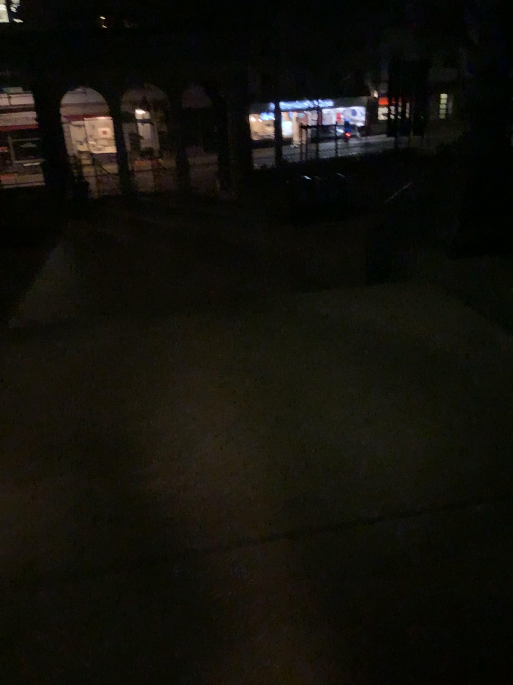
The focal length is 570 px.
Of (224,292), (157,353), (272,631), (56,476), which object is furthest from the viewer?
(224,292)

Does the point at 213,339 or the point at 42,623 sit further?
the point at 213,339

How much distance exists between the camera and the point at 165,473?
2.40 metres

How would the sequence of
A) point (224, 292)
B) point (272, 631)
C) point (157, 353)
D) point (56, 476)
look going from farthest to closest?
point (224, 292), point (157, 353), point (56, 476), point (272, 631)

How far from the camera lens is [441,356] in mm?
3256

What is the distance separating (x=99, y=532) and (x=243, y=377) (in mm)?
1278

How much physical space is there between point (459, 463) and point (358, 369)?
3.03ft

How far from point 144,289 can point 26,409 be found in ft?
6.30

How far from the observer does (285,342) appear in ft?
11.6

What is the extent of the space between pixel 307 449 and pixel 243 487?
37cm

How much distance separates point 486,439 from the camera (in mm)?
2496

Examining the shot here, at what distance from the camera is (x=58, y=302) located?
4453 mm

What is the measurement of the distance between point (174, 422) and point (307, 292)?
198 cm

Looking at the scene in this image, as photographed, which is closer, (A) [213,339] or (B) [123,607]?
(B) [123,607]

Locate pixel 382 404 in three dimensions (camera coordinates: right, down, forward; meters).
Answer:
(0.63, 0.34, 2.82)

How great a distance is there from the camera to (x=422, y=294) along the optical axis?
13.7 feet

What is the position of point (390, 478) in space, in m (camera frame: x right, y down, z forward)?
(0.54, 0.58, 2.29)

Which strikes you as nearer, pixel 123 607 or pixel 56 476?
pixel 123 607

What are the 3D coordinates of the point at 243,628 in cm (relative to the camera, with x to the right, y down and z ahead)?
(-4, 88, 170)

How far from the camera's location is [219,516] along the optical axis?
214 centimetres

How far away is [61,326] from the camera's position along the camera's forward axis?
3967 mm

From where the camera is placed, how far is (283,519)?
6.93ft

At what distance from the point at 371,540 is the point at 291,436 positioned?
72 centimetres
